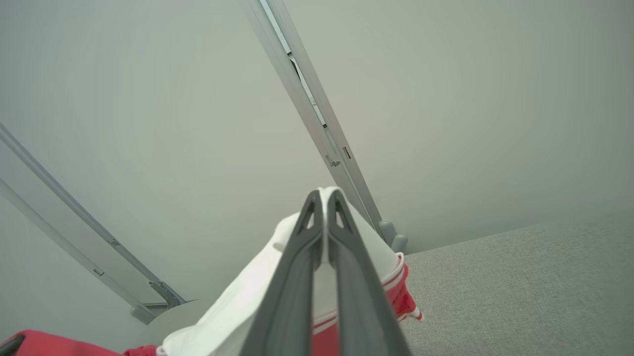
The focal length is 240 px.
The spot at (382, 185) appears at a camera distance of 20.0in.
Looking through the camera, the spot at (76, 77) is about 20.1in away.
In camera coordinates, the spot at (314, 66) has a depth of 16.6in.
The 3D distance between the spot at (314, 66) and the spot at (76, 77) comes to 20.9in.
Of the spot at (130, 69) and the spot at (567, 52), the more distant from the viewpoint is the spot at (130, 69).
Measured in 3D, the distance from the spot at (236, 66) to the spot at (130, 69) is 9.2in.
